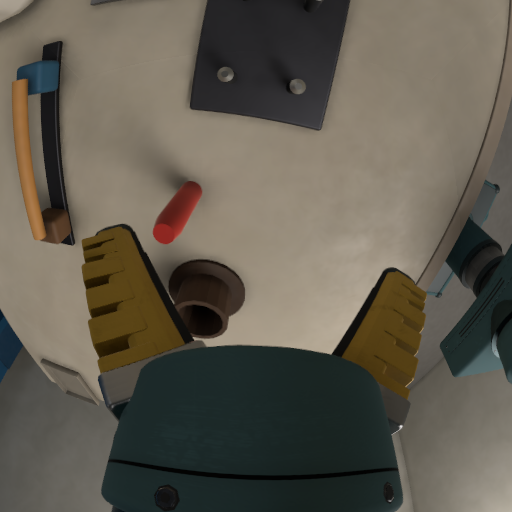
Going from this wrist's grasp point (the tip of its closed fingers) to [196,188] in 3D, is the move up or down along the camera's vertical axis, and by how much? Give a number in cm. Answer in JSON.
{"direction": "up", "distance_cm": 10.5}

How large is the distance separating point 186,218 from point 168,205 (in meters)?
0.027

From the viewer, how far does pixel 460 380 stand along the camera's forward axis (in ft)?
5.562

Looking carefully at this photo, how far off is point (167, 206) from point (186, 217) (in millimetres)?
27

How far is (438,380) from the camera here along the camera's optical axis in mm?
1983

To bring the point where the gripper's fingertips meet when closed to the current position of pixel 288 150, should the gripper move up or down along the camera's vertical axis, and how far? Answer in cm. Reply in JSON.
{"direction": "up", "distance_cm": 15.5}

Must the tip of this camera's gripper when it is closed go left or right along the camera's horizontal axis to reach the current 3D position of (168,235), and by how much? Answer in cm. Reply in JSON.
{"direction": "left", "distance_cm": 9.7}

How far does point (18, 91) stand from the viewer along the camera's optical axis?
0.196 meters

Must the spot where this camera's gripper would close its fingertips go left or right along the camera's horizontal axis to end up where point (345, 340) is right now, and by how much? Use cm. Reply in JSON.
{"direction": "right", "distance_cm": 2.6}

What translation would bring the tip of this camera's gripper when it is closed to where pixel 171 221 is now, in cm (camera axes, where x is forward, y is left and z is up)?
(15.4, 9.3, 4.5)

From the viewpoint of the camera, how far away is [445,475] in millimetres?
1345

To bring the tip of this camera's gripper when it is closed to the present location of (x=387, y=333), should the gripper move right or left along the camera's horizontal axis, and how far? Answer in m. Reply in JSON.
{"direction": "right", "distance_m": 0.042}

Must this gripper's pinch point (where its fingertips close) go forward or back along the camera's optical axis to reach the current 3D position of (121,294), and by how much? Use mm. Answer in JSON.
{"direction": "back", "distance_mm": 49}

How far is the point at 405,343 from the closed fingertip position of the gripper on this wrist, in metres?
0.069

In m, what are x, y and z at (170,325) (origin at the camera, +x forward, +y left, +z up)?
(0.067, 0.023, -0.019)

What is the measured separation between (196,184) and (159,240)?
126 millimetres

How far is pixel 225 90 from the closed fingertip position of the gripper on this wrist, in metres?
0.279

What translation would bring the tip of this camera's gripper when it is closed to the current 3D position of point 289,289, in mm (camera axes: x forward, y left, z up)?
(368, -62, -55)

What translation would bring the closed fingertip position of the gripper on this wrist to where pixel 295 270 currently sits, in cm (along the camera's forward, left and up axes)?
(34.2, -6.9, -1.8)

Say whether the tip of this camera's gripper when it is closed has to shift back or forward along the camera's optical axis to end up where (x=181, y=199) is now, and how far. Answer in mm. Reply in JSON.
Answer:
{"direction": "forward", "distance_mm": 194}
